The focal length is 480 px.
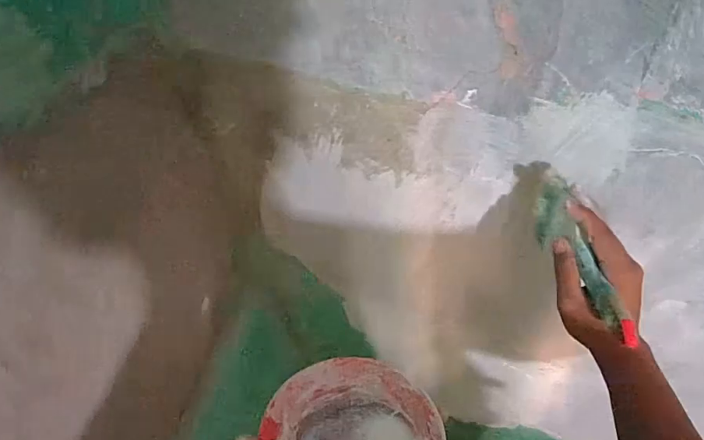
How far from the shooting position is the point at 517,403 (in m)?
0.93

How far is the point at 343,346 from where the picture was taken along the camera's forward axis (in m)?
0.89

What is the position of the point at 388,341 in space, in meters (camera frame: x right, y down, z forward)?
(0.068, 0.226, 0.875)

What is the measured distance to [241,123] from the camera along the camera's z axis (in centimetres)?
54.4

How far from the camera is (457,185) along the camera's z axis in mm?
515

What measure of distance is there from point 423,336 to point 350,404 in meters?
0.45

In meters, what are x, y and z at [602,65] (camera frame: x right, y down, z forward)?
(0.203, -0.134, 0.346)

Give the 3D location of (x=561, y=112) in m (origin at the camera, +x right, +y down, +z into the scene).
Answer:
(0.186, -0.101, 0.396)

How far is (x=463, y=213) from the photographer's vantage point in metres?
0.55

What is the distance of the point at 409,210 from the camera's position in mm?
578

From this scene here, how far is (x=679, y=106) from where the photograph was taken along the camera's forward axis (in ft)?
1.09

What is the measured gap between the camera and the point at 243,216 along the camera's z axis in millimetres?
681

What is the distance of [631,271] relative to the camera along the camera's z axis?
1.139 feet

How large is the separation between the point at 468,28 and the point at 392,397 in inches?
12.47
